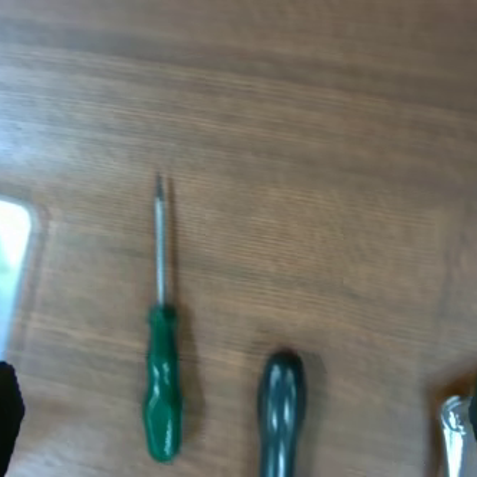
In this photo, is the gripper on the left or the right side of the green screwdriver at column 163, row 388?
Right

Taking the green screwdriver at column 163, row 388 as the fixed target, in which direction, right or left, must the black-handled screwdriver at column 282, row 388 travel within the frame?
Left

